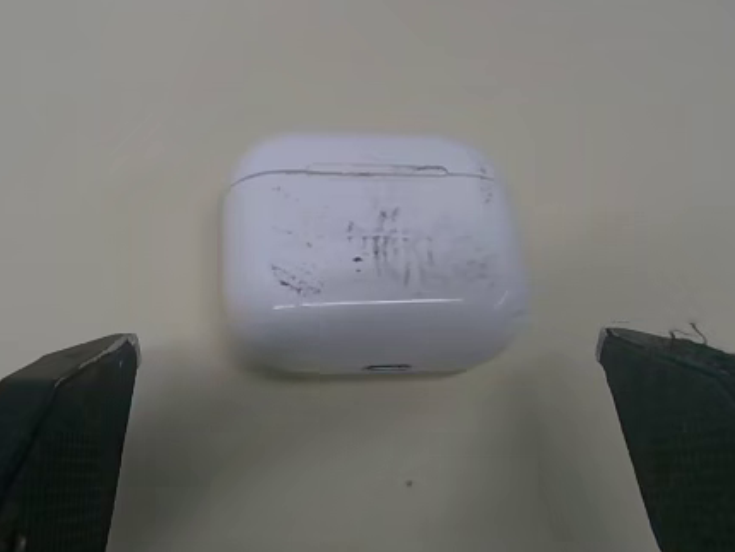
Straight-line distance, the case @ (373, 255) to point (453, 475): 3.7 centimetres.
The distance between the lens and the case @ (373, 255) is 10.0 centimetres.
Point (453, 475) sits 10.6 centimetres from the camera.
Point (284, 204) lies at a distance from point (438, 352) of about 3.3 centimetres.
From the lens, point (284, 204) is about 10.2 centimetres away.
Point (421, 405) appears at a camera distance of 11.1 centimetres.
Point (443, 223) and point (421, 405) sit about 3.1 centimetres from each other.
